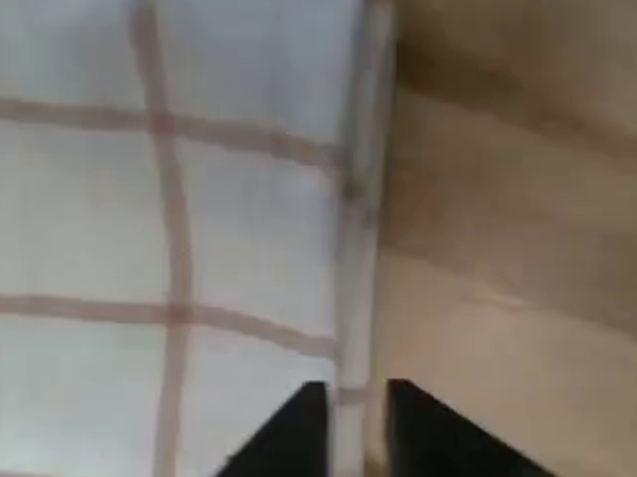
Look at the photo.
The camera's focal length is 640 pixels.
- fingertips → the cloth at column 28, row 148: 127 millimetres
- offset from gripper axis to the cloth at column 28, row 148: left 87 millimetres; up 33 millimetres
